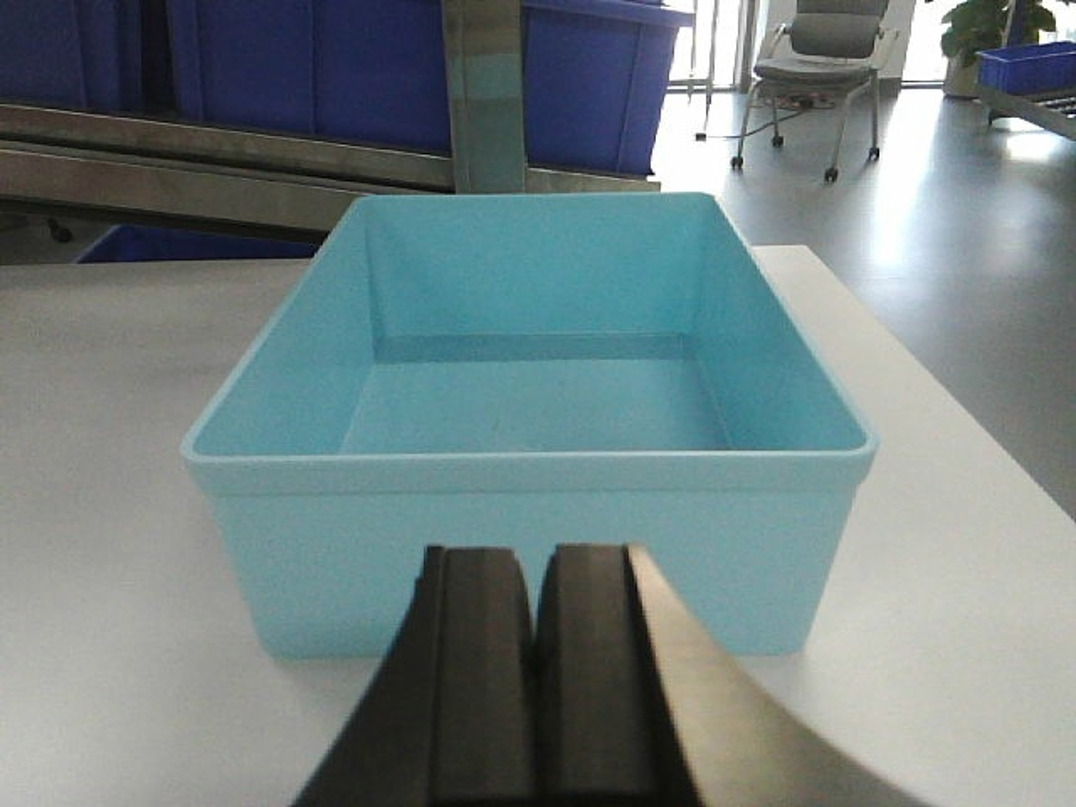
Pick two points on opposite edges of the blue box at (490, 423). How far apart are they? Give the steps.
Actual size ≈ 24.2 cm
Edge pixels: (194, 425), (861, 422)
Size in the image = √((861 − 194)² + (425 − 422)²) = 667 px
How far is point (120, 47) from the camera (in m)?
0.745
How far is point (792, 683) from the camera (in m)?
0.329
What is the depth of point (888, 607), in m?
0.363
